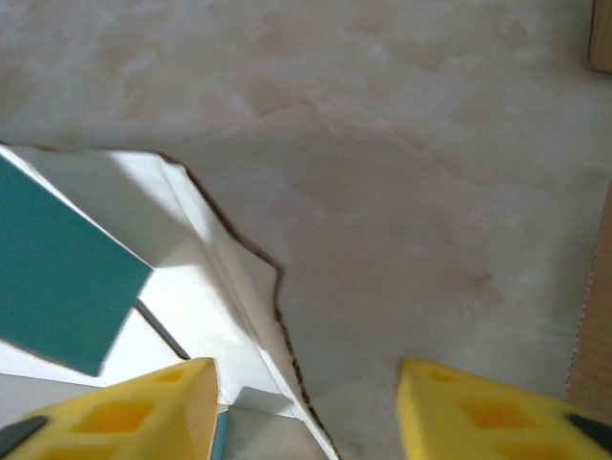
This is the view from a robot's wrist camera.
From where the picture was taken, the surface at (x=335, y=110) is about 20.7 cm away.
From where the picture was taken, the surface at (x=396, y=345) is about 15.4 cm away.
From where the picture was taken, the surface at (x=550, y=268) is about 15.5 cm away.
